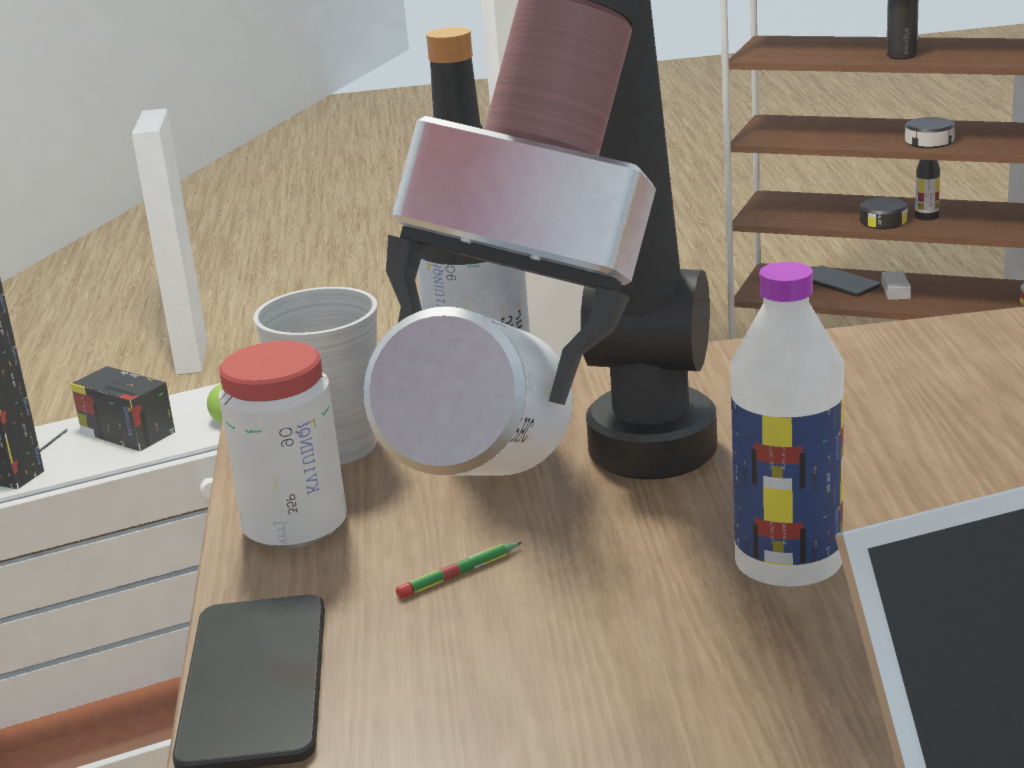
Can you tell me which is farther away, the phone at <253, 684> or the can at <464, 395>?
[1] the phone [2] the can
[1]
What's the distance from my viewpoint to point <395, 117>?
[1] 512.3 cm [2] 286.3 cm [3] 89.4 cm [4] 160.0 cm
[1]
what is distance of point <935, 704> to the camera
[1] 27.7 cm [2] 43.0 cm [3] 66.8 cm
[3]
